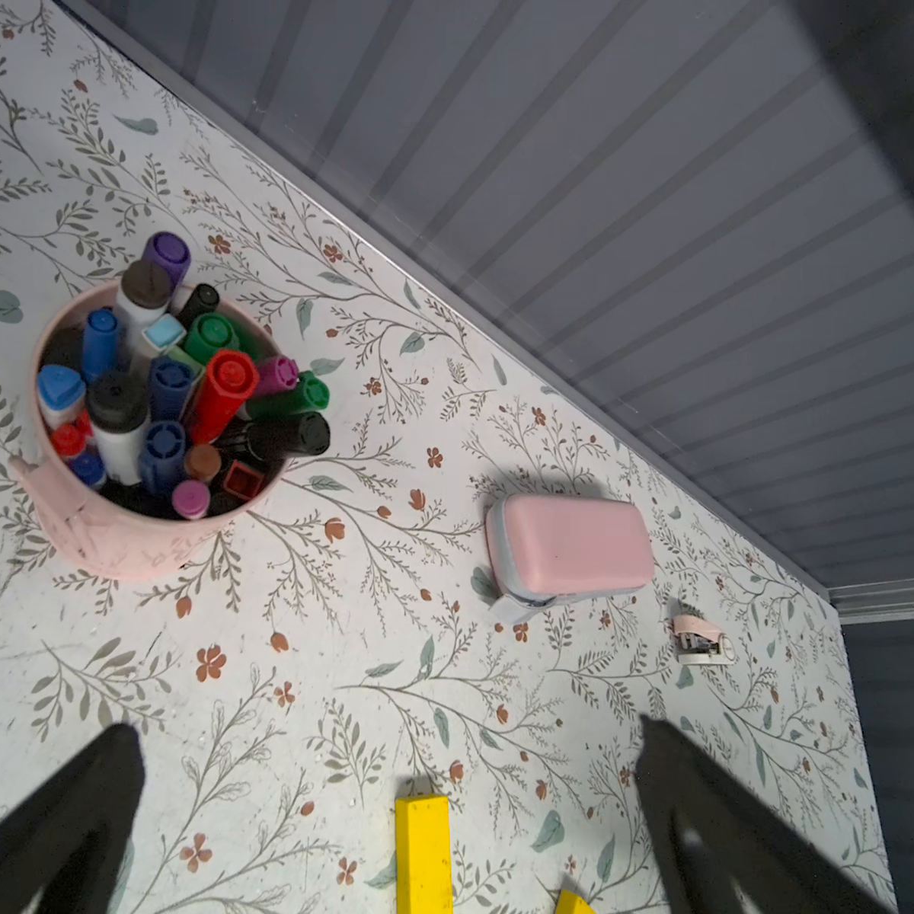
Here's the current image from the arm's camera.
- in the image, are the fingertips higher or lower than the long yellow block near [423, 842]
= higher
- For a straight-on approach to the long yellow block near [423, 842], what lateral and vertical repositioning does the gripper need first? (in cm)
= 2 right, 22 down
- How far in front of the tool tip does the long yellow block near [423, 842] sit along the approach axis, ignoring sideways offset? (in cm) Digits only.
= 10
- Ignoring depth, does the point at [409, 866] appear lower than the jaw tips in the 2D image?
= yes
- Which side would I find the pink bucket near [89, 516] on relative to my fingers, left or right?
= left
